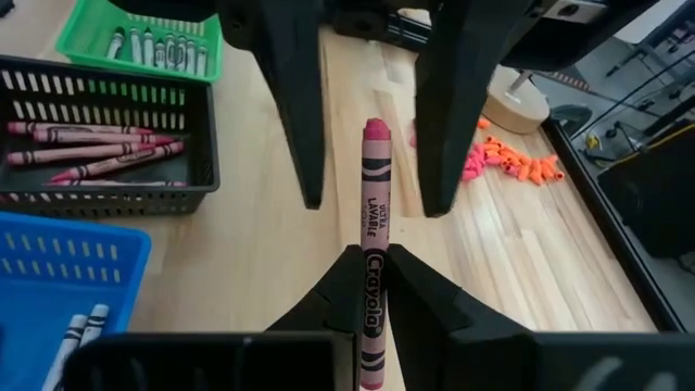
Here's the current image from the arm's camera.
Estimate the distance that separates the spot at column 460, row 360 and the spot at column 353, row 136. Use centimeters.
35.7 cm
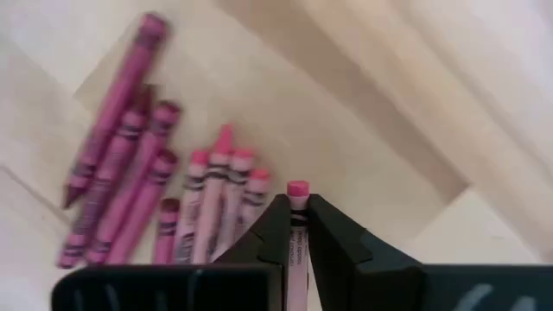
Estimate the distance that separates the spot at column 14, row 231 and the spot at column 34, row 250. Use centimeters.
1.2 cm
